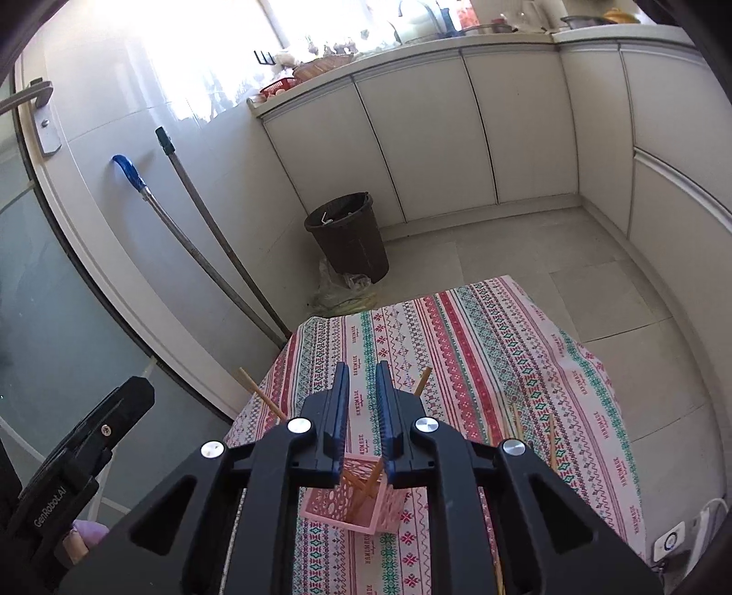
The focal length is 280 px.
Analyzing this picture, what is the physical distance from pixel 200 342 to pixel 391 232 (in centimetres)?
90.3

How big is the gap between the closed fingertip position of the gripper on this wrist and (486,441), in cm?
26.1

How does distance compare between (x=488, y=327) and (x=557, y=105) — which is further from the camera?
(x=557, y=105)

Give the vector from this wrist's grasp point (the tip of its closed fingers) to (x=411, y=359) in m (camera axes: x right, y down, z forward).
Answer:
(0.076, 0.052, 0.296)

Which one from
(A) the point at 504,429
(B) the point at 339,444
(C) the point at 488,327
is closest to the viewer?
(B) the point at 339,444

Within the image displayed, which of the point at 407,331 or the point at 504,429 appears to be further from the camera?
the point at 407,331

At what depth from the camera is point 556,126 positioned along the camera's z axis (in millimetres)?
729

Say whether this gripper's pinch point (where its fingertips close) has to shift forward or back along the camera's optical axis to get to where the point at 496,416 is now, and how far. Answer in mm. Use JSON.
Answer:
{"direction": "forward", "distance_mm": 182}

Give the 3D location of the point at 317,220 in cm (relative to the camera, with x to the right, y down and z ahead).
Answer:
(-16.7, -31.2, 104.3)

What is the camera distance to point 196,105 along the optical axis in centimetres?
59.9

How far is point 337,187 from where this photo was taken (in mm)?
1093

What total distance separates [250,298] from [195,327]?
9.00 inches

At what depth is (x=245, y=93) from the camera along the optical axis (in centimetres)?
82.9

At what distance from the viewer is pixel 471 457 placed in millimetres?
61

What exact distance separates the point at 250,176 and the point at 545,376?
0.987m

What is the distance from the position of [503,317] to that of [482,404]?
15.9cm

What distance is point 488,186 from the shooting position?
986 millimetres

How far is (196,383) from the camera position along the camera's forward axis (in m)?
0.432

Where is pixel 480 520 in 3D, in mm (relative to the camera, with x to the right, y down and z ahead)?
(24, 43, 40)

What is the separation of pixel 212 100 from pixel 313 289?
0.831m

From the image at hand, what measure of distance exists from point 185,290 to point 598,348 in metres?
1.027

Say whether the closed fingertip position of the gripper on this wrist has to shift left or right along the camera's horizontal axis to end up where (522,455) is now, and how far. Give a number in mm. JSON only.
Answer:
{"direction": "right", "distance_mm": 40}

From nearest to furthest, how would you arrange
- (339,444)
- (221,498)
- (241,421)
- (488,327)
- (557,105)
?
(221,498) → (339,444) → (488,327) → (241,421) → (557,105)

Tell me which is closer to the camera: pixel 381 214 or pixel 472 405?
pixel 472 405

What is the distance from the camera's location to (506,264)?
2.921 feet

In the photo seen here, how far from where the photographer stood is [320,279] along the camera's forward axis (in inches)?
42.88

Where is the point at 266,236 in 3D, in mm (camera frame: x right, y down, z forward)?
(-321, -223, 905)
